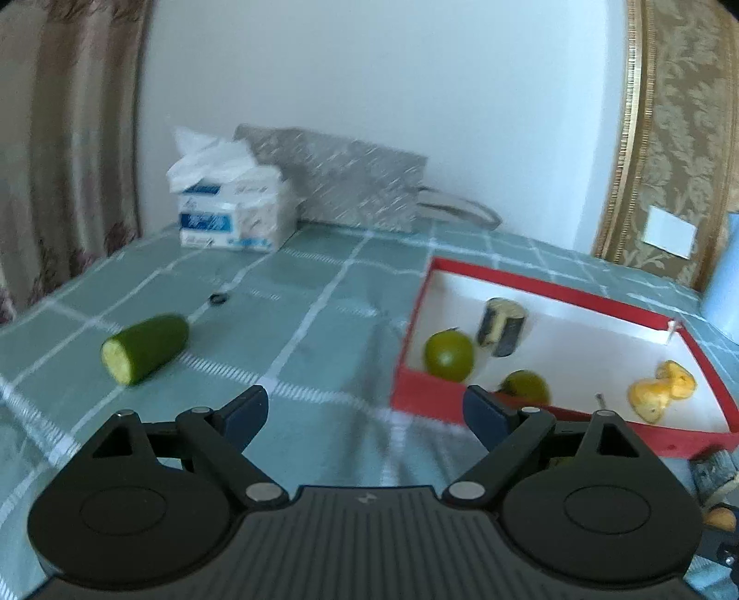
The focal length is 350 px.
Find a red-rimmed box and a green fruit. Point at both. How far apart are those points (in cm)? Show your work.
Red-rimmed box: pixel (591, 345), depth ≈ 28.9 cm
Green fruit: pixel (447, 351), depth ≈ 21.0 cm
Difference in the image plane ≈ 17.2 cm
Depth difference = 28.9 - 21.0 = 7.9 cm
Straight-line distance = √(difference in the image plane² + depth difference²) = √(17.2² + 7.9²) = 18.9 cm
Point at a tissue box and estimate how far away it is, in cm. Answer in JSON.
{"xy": [239, 215], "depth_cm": 36.8}
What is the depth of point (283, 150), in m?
0.456
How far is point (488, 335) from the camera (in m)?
0.260
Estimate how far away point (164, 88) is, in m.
0.713
